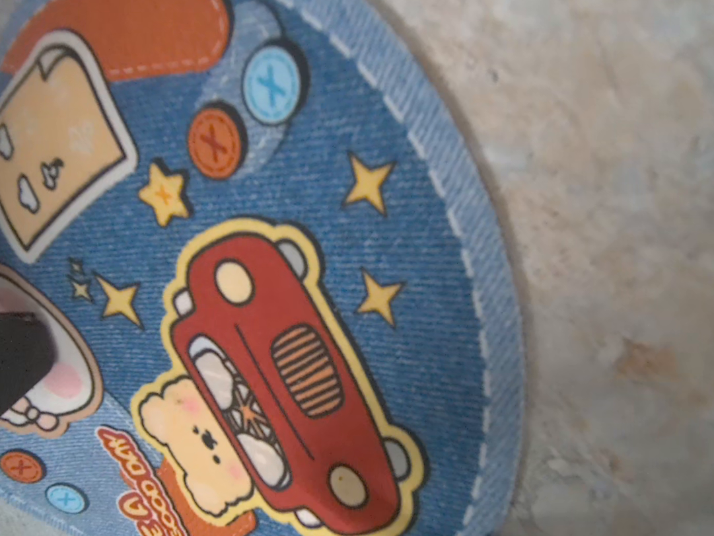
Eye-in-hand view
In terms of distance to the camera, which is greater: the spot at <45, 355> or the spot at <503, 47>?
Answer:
That's the spot at <45, 355>.
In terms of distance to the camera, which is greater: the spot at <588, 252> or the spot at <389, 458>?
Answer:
That's the spot at <389, 458>.
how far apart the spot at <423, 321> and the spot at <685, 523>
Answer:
About 5.7 centimeters.
